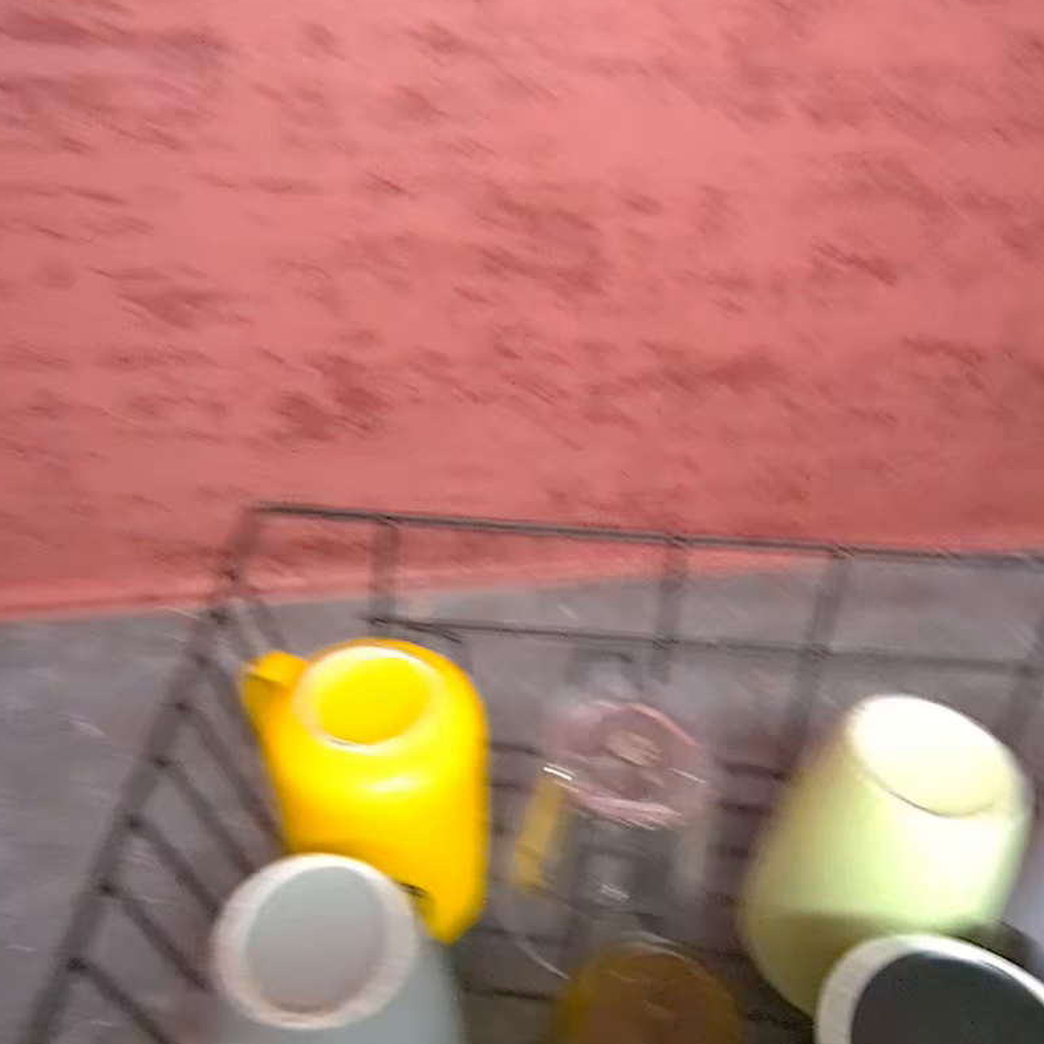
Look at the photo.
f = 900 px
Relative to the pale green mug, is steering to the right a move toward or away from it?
Toward.
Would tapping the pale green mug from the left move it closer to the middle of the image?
No.
